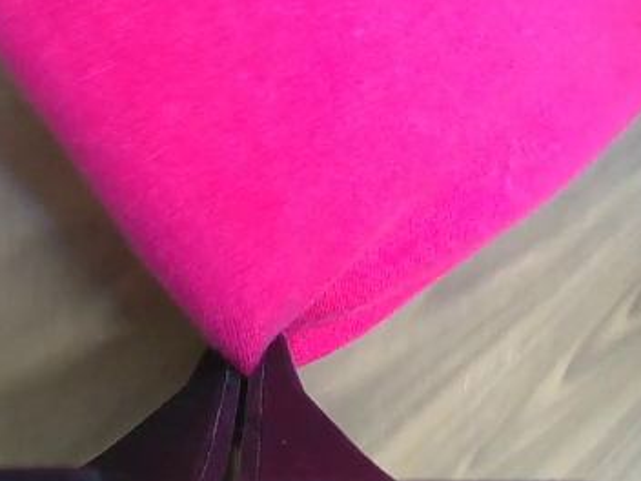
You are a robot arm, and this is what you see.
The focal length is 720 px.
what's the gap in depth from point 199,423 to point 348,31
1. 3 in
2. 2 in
2
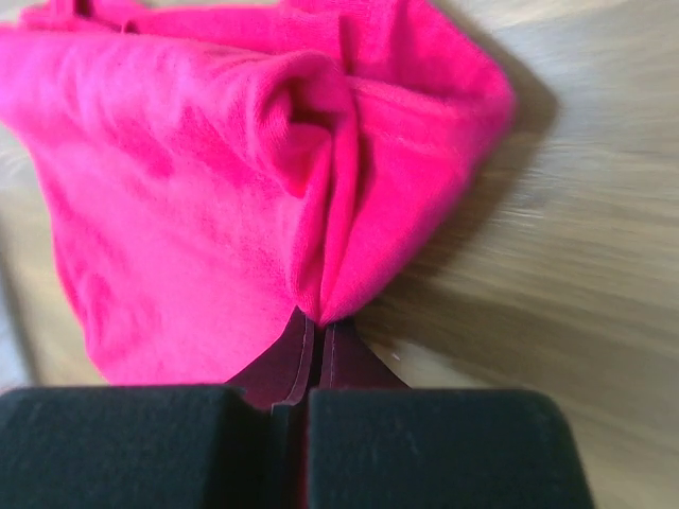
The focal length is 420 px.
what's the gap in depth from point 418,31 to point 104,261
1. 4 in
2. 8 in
1
